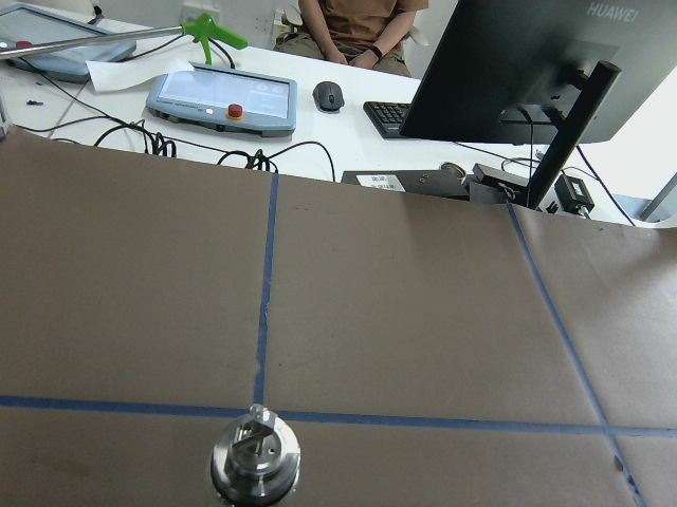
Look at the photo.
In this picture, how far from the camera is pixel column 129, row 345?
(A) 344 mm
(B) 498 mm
B
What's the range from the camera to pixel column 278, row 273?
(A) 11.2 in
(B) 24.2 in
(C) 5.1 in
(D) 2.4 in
B
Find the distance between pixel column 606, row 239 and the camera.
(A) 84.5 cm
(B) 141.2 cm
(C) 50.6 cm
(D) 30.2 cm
A
